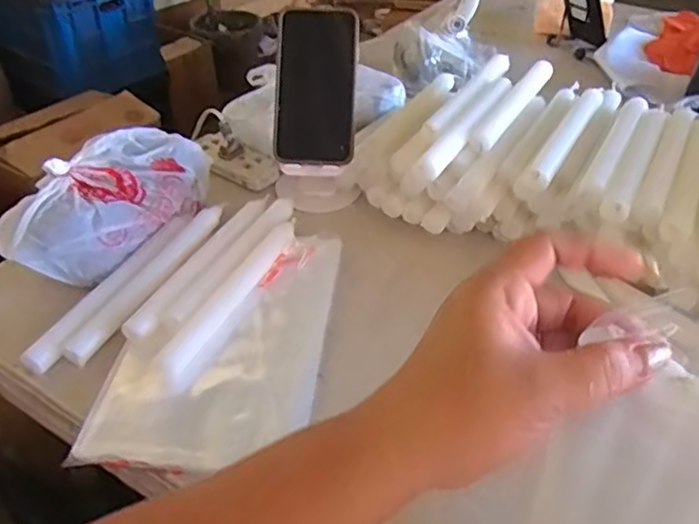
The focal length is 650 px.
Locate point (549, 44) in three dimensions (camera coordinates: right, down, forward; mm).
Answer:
(347, -378, 1079)

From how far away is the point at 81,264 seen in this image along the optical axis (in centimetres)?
57.2

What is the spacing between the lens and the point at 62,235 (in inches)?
21.95

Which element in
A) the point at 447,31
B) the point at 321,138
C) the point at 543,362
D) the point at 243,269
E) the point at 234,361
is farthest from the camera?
the point at 447,31

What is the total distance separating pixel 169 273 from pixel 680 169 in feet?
1.493

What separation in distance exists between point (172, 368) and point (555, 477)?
304 mm

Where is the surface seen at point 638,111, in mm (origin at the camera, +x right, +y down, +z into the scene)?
(290, -151, 625)

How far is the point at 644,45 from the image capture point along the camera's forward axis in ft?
3.414

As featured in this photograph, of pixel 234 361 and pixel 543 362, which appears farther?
pixel 234 361

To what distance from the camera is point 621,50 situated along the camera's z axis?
1015 millimetres

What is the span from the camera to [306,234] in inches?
24.76

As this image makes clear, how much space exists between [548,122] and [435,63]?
309 millimetres

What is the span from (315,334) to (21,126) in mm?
1317

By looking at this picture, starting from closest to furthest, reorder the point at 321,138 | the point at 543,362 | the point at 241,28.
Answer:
the point at 543,362 → the point at 321,138 → the point at 241,28

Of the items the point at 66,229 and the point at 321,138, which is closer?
the point at 66,229

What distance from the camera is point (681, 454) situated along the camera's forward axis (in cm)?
27.5

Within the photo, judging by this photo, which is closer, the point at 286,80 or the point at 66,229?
the point at 66,229

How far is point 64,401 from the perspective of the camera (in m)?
0.526

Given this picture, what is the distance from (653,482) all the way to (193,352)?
1.148ft

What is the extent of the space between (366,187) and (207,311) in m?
0.225

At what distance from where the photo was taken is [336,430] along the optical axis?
261 millimetres

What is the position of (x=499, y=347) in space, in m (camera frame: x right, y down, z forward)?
(0.056, 0.031, 0.241)

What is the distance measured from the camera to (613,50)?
1.009 metres
